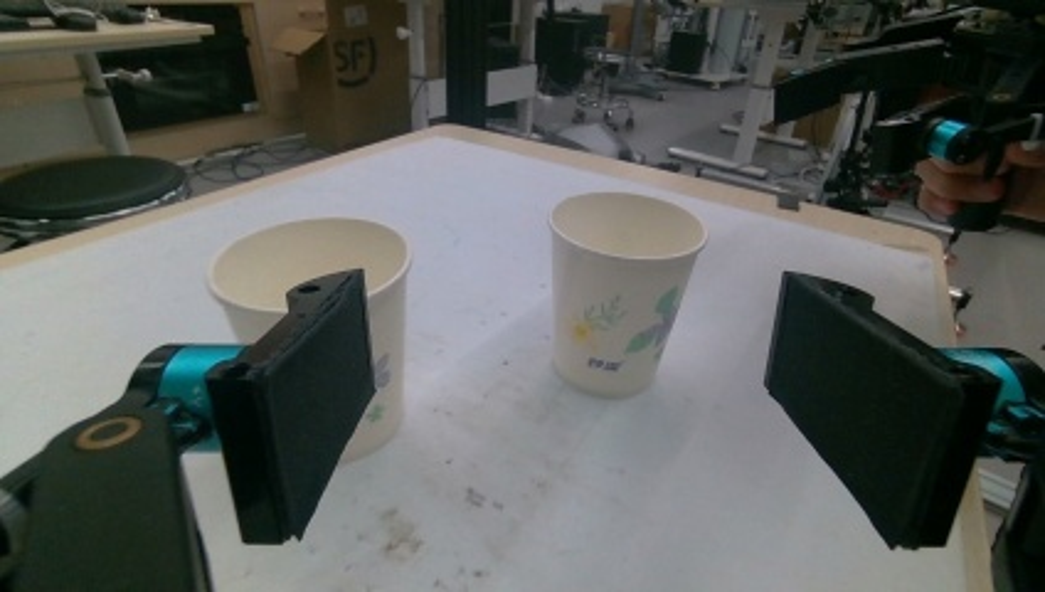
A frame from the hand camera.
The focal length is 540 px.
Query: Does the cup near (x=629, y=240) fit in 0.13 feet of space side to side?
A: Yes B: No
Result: B
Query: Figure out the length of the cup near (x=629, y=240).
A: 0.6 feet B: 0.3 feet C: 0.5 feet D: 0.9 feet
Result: B
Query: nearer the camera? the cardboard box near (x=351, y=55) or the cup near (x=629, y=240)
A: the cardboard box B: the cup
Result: B
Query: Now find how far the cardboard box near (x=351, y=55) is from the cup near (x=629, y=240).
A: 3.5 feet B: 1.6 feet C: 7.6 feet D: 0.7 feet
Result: C
